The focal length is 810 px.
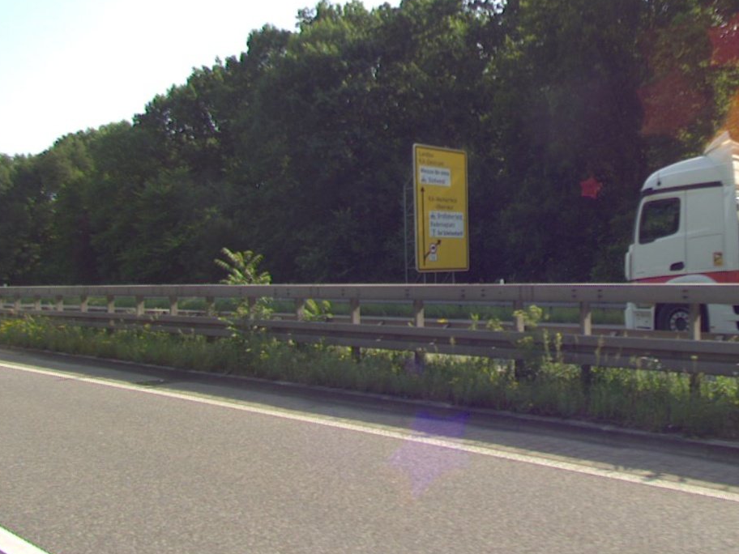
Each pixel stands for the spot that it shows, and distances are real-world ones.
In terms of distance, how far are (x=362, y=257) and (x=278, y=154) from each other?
410 inches

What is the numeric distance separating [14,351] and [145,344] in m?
5.31

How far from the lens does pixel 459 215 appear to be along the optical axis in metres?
32.1

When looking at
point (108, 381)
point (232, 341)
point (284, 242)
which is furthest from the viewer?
point (284, 242)

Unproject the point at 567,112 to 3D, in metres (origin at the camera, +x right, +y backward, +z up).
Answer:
(10.87, -43.25, 8.76)

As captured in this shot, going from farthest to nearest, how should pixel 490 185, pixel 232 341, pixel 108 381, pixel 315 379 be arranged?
1. pixel 490 185
2. pixel 232 341
3. pixel 108 381
4. pixel 315 379

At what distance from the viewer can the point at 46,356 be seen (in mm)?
16727

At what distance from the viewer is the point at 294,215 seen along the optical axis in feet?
218

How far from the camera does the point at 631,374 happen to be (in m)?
7.32

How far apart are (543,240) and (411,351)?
34.2m

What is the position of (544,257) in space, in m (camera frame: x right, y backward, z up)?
(9.66, -43.81, 1.02)

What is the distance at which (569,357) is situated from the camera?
8.23 meters

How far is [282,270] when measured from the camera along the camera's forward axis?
252ft

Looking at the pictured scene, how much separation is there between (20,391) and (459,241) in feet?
72.5

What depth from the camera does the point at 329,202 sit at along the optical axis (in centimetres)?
6585

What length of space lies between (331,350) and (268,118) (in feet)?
193

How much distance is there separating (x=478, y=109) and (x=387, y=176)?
872 centimetres

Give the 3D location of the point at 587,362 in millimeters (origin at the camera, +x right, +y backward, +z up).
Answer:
(2206, -7982, -845)

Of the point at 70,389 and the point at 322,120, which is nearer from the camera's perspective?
the point at 70,389

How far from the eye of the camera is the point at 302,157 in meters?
65.4

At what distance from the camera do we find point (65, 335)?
57.5 ft

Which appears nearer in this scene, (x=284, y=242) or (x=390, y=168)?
(x=390, y=168)

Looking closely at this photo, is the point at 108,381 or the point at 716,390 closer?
the point at 716,390
